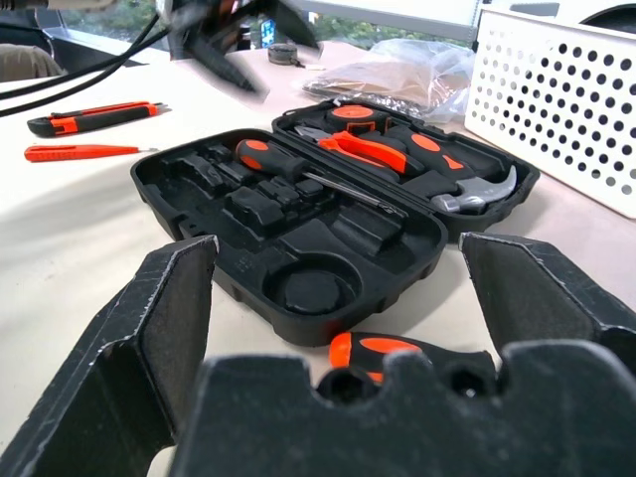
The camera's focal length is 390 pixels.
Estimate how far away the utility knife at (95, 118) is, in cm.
47.0
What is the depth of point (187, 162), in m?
0.344
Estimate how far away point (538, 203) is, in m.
0.378
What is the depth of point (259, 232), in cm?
29.1
